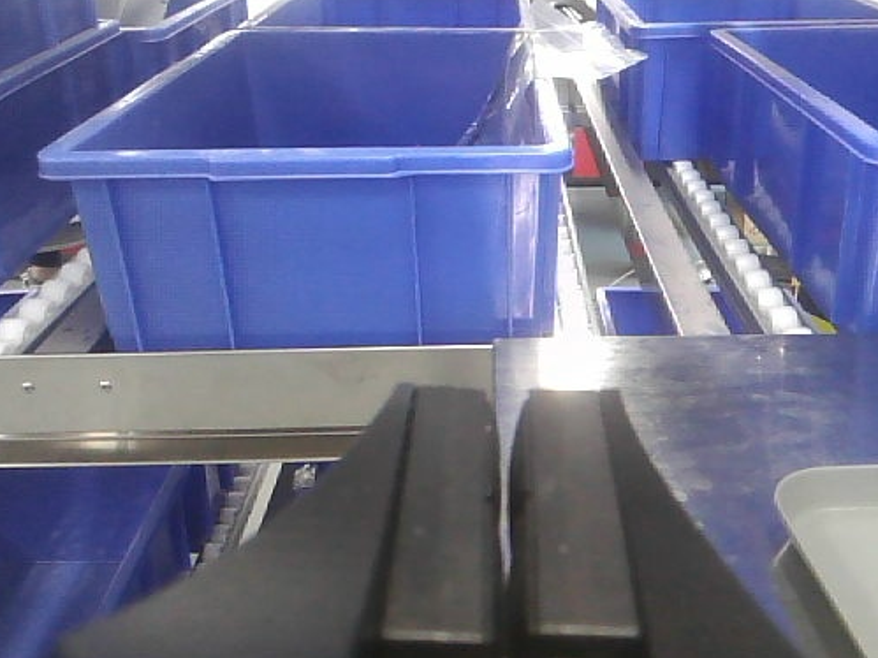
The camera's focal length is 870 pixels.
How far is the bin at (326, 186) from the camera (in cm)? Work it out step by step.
Physical span ≈ 31.4 cm
Edge pixels: (76, 192), (560, 182)
Apparent span = √((560 - 76)² + (192 - 182)²) = 484 px
Distance from the camera = focal length × physical span / apparent span = 870 × 31.4 / 484 = 56.4 cm
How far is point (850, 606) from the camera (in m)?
0.334
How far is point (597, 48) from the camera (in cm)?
79.3
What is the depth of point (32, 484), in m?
1.100
